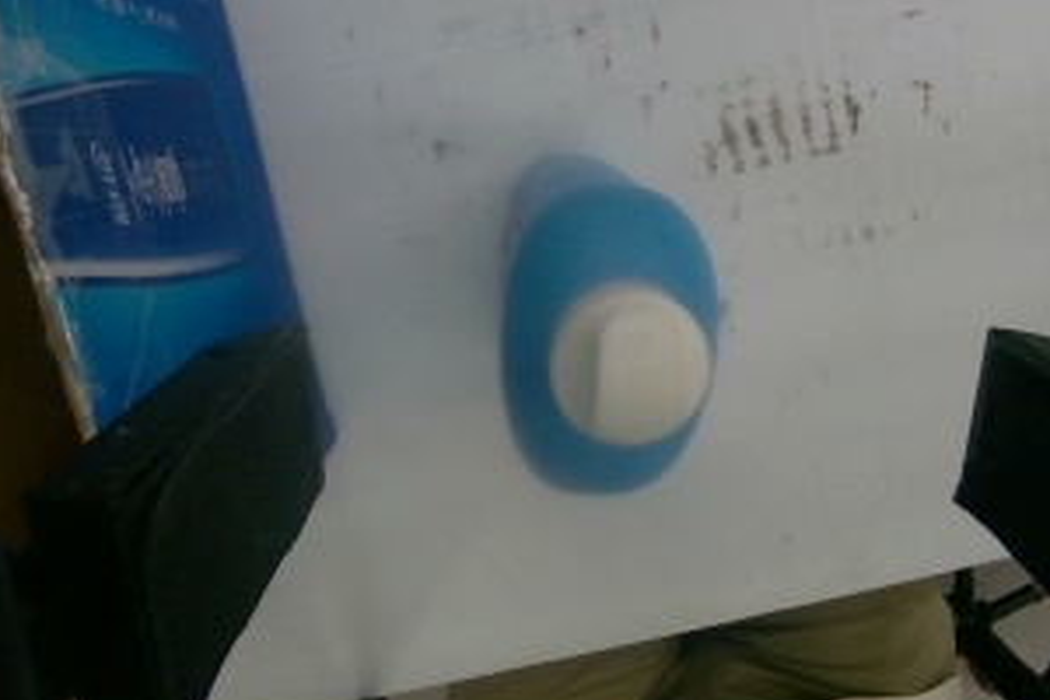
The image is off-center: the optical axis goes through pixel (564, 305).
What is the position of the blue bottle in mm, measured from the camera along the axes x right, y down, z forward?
(9, -2, 153)
